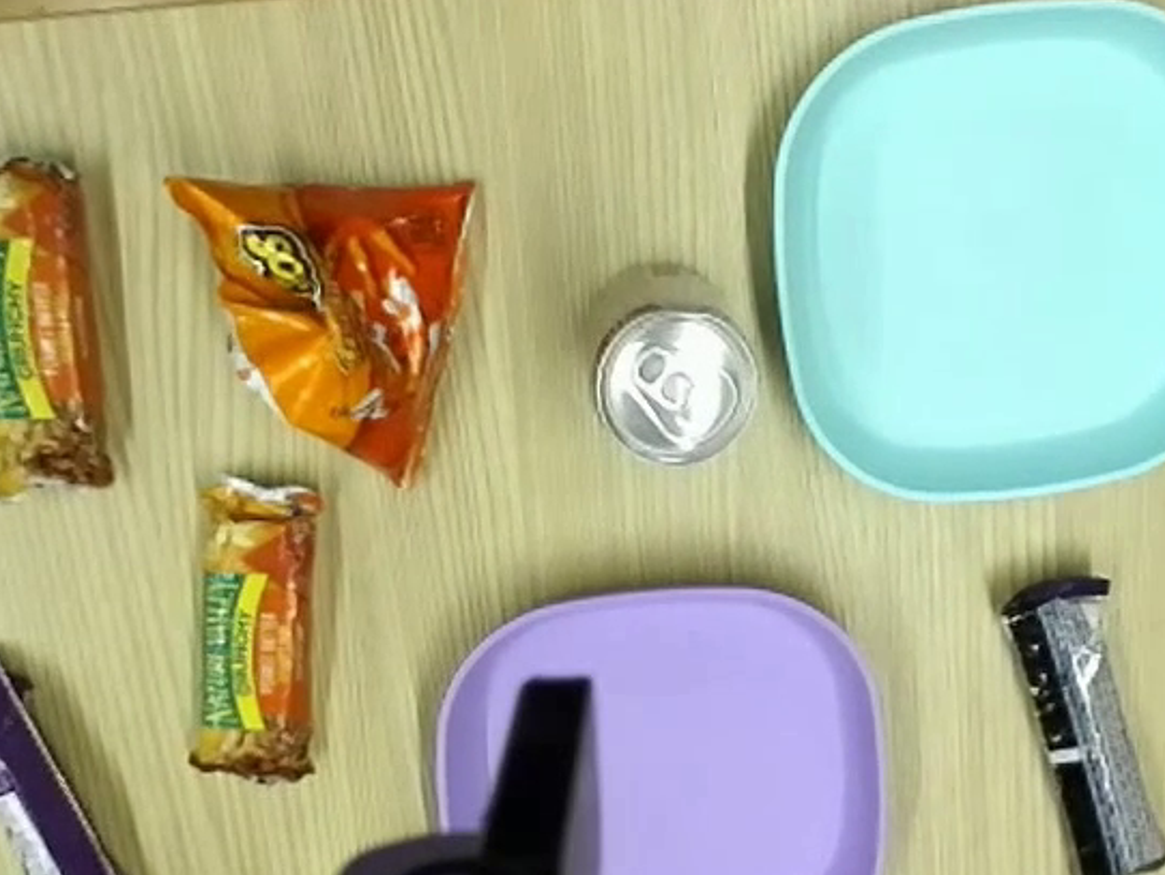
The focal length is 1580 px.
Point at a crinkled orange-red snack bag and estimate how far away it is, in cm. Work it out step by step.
Position in the image: (334, 319)
Endpoints: (313, 437), (319, 184)
Apparent size = √((319 - 313)² + (437 - 184)²) = 253 px
Physical size ≈ 9.1 cm
Depth = focal length × physical size / apparent size = 1580 × 9.1 / 253 = 56.8 cm
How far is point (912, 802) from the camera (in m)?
0.700
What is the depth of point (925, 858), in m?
0.710
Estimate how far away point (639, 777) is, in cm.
67.9
